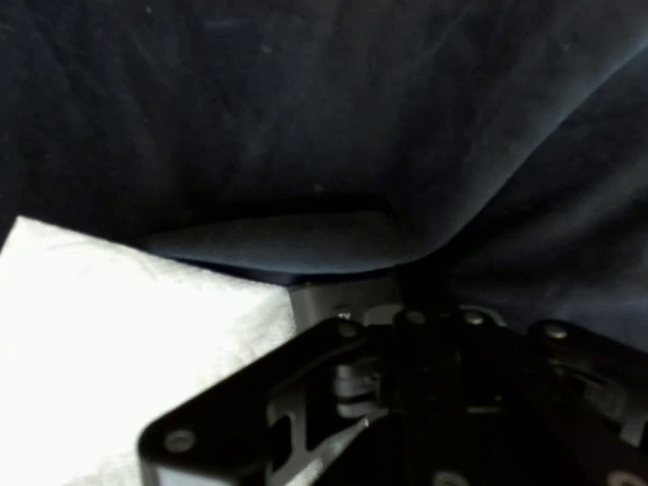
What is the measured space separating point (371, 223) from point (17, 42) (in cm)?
10.6

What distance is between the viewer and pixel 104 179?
5.03 inches

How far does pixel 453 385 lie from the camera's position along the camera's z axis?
0.094 m

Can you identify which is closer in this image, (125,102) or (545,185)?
(125,102)

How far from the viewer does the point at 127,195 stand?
13.0cm

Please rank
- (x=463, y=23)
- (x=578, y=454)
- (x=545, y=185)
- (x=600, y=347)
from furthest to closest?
(x=545, y=185) → (x=463, y=23) → (x=600, y=347) → (x=578, y=454)

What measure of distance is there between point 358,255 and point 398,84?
0.052m

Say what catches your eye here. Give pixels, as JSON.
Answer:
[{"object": "white sheet", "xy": [111, 351]}]

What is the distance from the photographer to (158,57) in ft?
0.417

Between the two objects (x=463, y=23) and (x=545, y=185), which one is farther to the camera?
(x=545, y=185)

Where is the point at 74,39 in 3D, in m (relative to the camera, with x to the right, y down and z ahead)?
(-0.062, -0.050, 0.123)

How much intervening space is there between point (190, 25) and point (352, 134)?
0.173ft

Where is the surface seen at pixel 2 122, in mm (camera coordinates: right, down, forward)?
(-79, -30, 122)

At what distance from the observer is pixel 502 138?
149 millimetres

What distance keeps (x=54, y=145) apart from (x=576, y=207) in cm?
15.8

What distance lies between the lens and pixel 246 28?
0.428 feet

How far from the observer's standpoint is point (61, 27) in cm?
12.2

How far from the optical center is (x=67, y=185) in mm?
126
